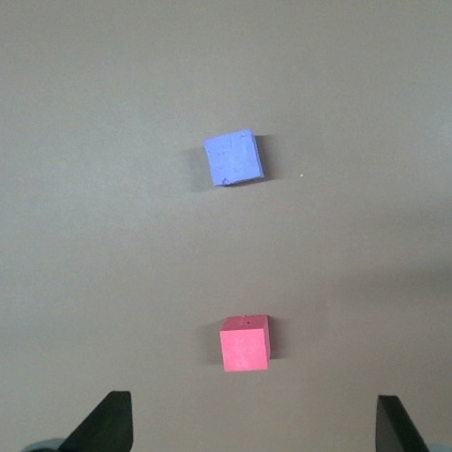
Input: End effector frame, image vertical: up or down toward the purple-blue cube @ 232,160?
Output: Shift up, then it points at the purple-blue cube @ 232,160.
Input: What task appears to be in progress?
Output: The open gripper appears to be preparing to pick up or stack a block.
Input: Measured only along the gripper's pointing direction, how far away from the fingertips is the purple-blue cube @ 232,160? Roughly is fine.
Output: 368 mm from the fingertips.
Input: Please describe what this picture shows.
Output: A blue cube and a pink cube rest on a plain grey surface, with two dark gripper fingers visible at the bottom edge.
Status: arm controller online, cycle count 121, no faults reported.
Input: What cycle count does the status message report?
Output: The reported cycle count is 121.
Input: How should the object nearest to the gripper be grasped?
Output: Gently, by two opposite sides.
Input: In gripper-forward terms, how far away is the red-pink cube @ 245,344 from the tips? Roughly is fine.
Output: It's 388 mm.
